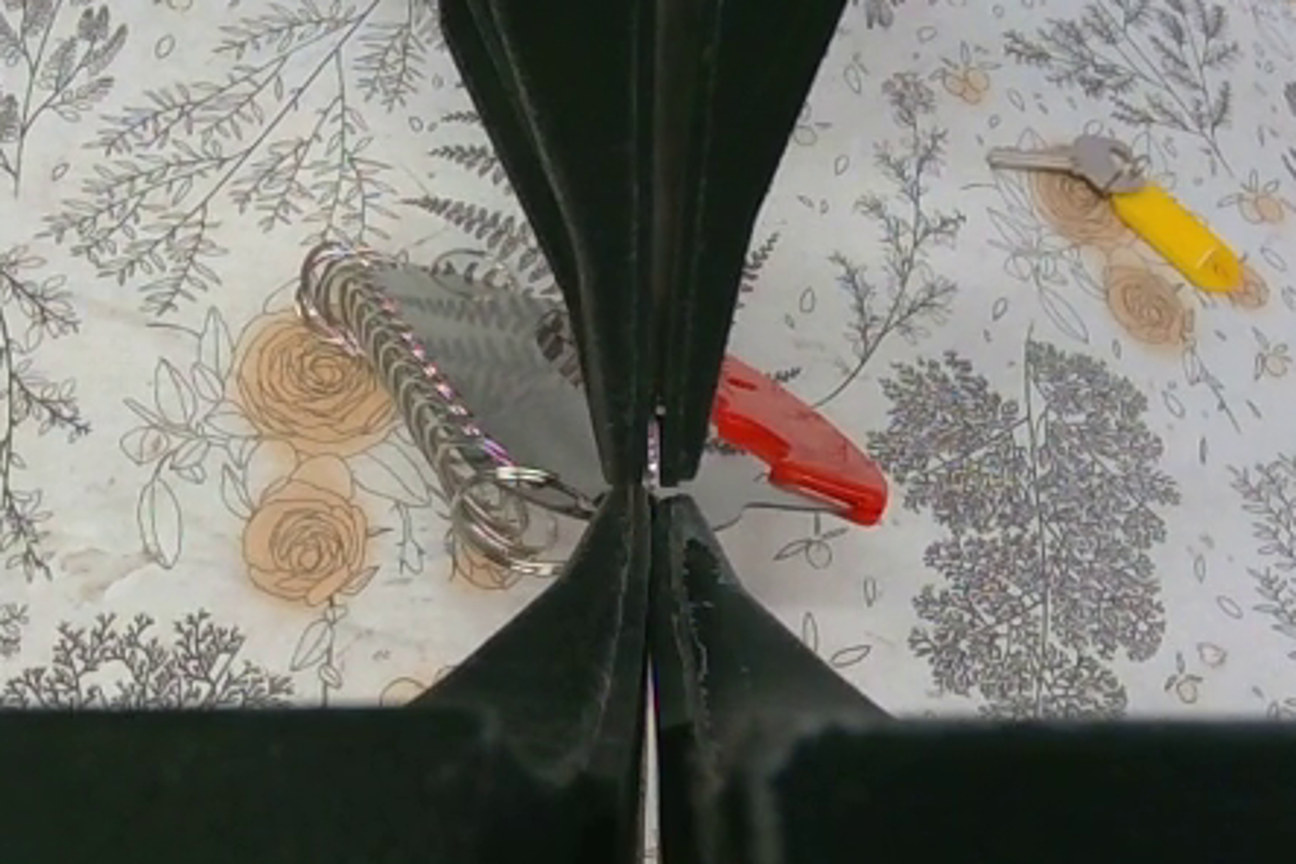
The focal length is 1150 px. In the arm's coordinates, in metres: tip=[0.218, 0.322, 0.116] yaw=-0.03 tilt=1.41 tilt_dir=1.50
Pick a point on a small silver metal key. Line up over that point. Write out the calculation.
Small silver metal key: at (1098, 162)
Where the gripper would land: (533, 722)
Gap right in the image: about 0.169 m
Gap up in the image: about 0.182 m
Image right, in the arm's axes = (cos(yaw), sin(yaw)) = (cos(-0.03), sin(-0.03)) = (1.000, -0.030)
Image up, in the arm's axes = (-sin(yaw), cos(yaw)) = (0.030, 1.000)
Move = gap right * image right + gap up * image up = 0.169 * (1.000, -0.030) + 0.182 * (0.030, 1.000) = (0.174, 0.177) m
Goal = tip + move = (0.218, 0.322) + (0.174, 0.177) = (0.392, 0.499) m
Length of the move = sqrt(0.174^2 + 0.177^2) = 0.248 m
Lined up already (within 0.02 m)? 0.248 >= 0.02, so no
